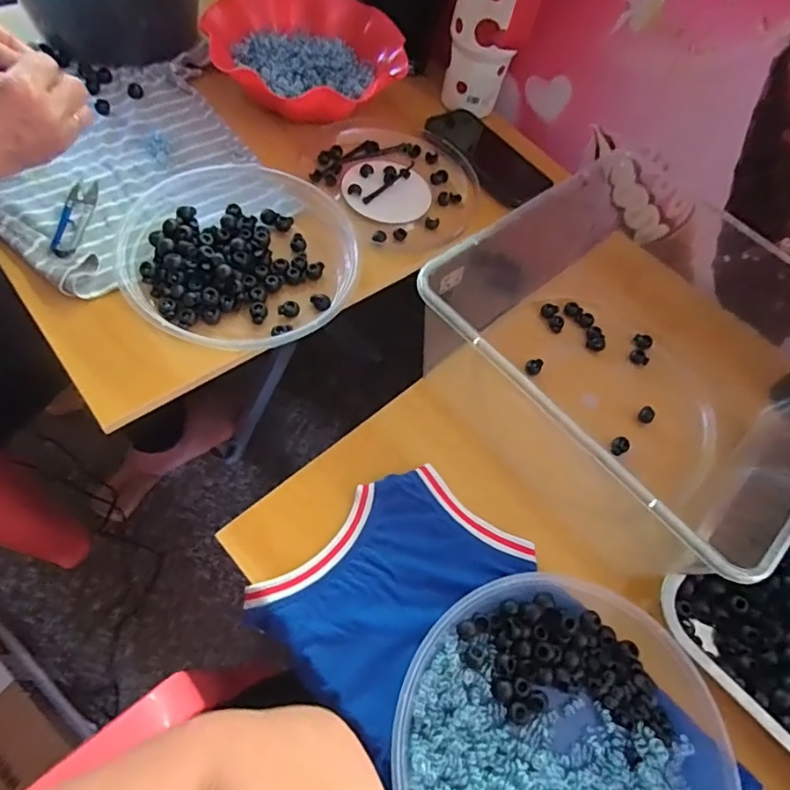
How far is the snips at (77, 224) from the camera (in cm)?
49.7
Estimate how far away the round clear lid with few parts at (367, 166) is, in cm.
59.8
